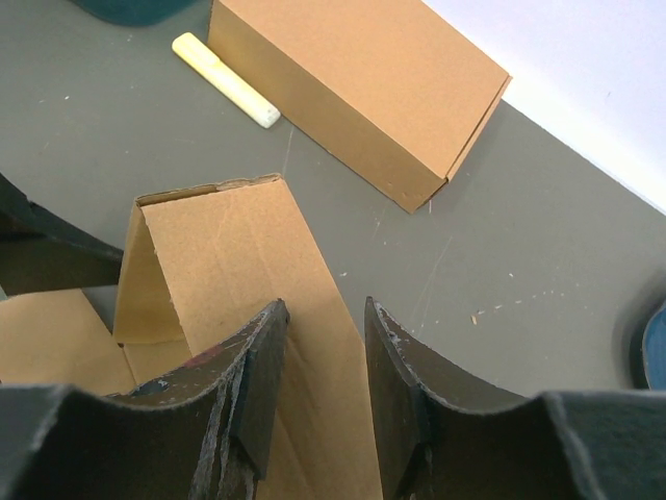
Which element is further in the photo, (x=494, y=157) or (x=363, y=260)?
(x=494, y=157)

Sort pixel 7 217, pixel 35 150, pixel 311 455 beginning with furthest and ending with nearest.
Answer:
pixel 35 150
pixel 7 217
pixel 311 455

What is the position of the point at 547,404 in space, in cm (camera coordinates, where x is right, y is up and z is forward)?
(1.8, -1.3, 3.4)

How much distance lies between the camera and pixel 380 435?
0.106 m

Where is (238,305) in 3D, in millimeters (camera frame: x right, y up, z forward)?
(-33, -18, 145)

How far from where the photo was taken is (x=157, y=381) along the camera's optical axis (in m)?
0.078

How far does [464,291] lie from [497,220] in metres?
0.101

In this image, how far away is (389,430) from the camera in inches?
3.57

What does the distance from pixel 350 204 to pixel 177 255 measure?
259 mm

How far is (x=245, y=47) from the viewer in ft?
1.196

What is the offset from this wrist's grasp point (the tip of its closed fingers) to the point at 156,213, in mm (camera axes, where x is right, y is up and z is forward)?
(-61, 35, 1)

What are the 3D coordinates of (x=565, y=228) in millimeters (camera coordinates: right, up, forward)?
(275, 29, 477)

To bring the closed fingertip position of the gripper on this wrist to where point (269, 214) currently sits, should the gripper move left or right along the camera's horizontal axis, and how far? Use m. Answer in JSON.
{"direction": "left", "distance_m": 0.022}

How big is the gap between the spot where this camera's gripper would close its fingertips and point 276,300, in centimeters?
1.8

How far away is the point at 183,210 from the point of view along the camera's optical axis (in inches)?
6.04

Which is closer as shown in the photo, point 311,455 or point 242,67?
point 311,455

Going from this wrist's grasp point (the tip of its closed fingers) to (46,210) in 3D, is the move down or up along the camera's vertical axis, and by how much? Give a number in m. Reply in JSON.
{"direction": "up", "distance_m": 0.040}

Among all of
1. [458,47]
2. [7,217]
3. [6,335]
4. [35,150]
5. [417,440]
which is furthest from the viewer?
[458,47]

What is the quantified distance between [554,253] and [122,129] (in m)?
0.456

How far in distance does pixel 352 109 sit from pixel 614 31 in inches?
12.68

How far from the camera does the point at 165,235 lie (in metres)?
0.149

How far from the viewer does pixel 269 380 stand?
0.113 meters

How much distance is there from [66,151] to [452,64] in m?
0.365

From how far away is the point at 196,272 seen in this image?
0.480 feet

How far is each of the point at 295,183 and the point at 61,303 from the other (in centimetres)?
20.8

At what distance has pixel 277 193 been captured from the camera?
0.542ft
